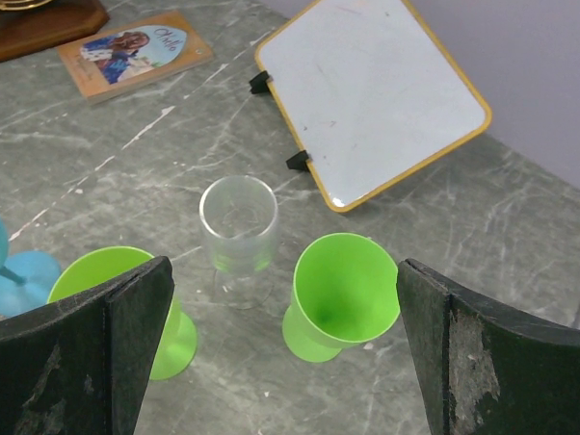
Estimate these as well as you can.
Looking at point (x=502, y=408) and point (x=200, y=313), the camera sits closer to point (x=502, y=408).
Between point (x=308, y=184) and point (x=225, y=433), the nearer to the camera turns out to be point (x=225, y=433).
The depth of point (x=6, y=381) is 63 millimeters.
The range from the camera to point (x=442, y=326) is 105 millimeters.
